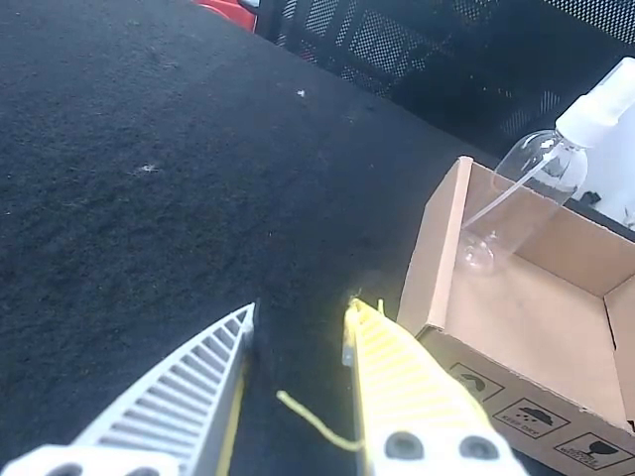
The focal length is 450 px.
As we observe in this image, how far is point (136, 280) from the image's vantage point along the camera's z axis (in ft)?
0.673

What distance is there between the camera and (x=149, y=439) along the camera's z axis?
0.264 feet

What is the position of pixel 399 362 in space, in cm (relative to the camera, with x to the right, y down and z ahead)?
(2.1, 3.0, 10.2)

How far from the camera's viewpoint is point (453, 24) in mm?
502

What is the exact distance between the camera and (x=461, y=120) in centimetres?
56.8

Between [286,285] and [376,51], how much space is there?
0.422 m

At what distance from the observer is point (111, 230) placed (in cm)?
21.7

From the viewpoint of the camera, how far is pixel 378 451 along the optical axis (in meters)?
0.077

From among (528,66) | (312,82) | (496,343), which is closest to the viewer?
(496,343)

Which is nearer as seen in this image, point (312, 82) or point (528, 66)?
point (312, 82)

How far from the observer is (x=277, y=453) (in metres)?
0.179

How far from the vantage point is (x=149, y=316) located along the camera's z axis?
0.196 metres

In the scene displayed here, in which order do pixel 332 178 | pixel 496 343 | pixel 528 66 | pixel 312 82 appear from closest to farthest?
pixel 496 343
pixel 332 178
pixel 312 82
pixel 528 66

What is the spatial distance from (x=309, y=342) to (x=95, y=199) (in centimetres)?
12.7

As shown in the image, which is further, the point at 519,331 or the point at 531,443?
the point at 519,331

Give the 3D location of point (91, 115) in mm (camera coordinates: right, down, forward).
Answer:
(-124, -67, 261)

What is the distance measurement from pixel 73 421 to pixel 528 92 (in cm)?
53.7

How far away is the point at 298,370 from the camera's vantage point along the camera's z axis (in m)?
0.203

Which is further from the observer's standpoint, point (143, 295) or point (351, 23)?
point (351, 23)

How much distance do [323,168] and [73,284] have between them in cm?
16.6

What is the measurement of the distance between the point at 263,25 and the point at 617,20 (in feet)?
1.255

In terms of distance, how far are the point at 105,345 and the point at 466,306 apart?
0.191 metres

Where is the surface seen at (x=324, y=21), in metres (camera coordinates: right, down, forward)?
(0.022, -0.256, 0.551)
